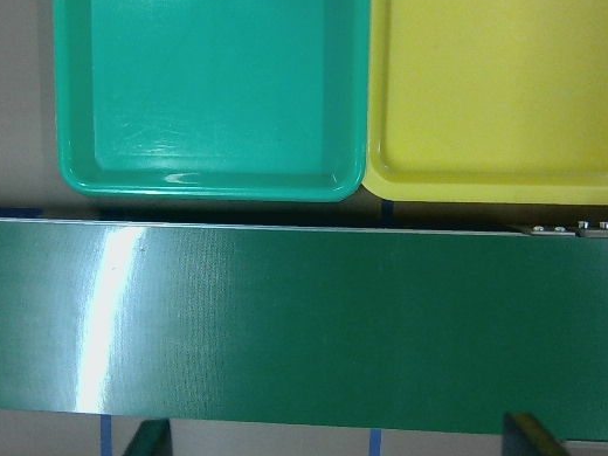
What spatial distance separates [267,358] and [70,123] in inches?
9.80

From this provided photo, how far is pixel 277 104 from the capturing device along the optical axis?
17.70 inches

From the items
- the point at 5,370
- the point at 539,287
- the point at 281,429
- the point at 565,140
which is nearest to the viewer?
the point at 539,287

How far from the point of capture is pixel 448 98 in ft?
1.462

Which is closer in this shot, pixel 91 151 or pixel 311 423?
pixel 311 423

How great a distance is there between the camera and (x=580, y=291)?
39.1cm

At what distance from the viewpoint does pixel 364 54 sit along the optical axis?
0.415m

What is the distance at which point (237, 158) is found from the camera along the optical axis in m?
0.456

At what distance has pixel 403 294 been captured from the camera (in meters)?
0.397

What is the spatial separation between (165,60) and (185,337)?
22.7cm

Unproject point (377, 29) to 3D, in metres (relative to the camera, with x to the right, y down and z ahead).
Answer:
(0.057, -0.154, 0.425)

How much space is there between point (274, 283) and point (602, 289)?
0.771 feet

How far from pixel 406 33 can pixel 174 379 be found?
32.8cm

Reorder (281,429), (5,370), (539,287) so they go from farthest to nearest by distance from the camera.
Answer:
(281,429) > (5,370) > (539,287)

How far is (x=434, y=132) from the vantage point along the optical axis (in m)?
0.449

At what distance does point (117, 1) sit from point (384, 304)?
0.326m

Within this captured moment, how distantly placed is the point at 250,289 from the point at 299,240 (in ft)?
0.171

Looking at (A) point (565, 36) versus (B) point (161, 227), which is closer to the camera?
(B) point (161, 227)

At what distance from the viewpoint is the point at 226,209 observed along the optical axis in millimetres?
466

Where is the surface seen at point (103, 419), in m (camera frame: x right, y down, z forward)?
(-0.184, 0.175, 0.493)

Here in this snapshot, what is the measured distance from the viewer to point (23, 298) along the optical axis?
41.0 centimetres

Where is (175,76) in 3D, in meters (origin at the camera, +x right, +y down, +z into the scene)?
(-0.107, -0.126, 0.452)

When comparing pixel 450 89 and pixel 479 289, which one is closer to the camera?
pixel 479 289
